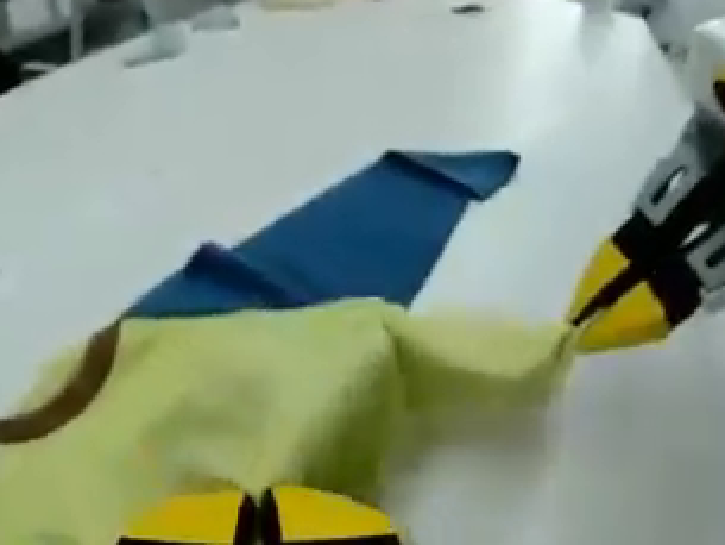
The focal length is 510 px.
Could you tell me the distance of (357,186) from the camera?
0.465 metres

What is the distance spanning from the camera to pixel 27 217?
1.377 feet

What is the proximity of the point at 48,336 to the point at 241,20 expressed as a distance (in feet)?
3.396

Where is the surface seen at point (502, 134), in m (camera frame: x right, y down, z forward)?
(0.172, -0.159, 0.571)

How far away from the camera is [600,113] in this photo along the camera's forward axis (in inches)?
25.91

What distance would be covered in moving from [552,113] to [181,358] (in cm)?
57.9

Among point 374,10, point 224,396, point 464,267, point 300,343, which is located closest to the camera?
point 224,396

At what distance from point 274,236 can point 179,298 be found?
10.0cm

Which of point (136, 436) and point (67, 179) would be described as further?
point (67, 179)

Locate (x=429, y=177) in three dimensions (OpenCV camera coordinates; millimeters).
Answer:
(66, -90, 479)

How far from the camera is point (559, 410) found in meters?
0.280

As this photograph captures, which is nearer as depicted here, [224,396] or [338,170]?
[224,396]

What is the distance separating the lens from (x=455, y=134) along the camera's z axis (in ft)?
1.852

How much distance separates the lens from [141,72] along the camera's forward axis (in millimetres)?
791

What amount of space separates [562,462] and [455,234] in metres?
0.211

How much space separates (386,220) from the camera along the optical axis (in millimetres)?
422

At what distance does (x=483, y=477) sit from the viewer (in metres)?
0.246

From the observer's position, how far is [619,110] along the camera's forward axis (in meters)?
0.675

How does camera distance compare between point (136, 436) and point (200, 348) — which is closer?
point (136, 436)

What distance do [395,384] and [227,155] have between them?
353 millimetres

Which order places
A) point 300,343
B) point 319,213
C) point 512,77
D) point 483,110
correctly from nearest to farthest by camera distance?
point 300,343
point 319,213
point 483,110
point 512,77

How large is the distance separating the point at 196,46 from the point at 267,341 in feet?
2.737

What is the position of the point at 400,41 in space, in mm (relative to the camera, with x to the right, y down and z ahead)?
(90, -440, 907)
